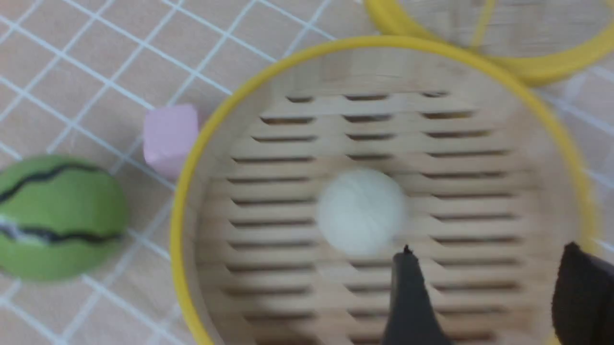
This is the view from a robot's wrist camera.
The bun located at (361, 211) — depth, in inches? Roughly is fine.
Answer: Around 9 inches.
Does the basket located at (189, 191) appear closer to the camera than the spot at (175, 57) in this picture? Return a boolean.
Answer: True
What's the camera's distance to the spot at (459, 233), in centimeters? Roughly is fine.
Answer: Around 26 centimeters.
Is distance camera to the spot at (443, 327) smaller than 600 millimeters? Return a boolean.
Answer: True
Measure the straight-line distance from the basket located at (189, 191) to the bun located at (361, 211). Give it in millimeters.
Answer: Around 93 millimeters.
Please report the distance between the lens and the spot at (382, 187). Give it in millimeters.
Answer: Around 232 millimeters.
